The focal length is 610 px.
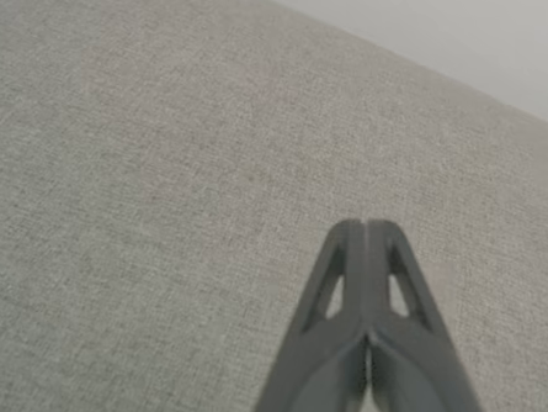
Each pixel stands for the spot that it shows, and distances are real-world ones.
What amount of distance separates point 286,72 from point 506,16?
33.7 cm

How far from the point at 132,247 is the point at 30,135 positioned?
7.2cm

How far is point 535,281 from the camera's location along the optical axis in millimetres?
280

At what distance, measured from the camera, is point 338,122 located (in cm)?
33.2

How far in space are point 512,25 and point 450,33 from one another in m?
0.066

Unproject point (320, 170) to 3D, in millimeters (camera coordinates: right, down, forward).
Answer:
(23, -17, 299)

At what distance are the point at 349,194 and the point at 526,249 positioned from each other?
3.73 inches

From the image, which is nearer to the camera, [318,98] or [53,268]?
[53,268]

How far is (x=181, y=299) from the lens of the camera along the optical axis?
0.761 ft

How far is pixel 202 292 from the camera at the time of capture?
0.235 metres

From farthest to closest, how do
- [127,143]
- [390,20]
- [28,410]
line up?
1. [390,20]
2. [127,143]
3. [28,410]

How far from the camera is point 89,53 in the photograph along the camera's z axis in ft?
1.063

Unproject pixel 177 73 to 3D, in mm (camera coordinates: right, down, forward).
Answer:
(-51, -71, 331)

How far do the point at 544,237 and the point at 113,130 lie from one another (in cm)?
22.0

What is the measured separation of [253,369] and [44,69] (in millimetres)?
180

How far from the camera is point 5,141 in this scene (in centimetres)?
26.3

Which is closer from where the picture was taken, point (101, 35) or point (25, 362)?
point (25, 362)

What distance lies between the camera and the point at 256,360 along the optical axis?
8.79 inches

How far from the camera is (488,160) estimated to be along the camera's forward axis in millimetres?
345

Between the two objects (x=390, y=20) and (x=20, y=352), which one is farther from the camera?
(x=390, y=20)

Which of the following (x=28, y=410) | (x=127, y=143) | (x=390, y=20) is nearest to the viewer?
(x=28, y=410)

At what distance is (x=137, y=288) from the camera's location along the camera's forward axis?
23.1 centimetres

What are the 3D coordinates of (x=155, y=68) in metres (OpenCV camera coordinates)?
(-0.062, -0.073, 0.330)
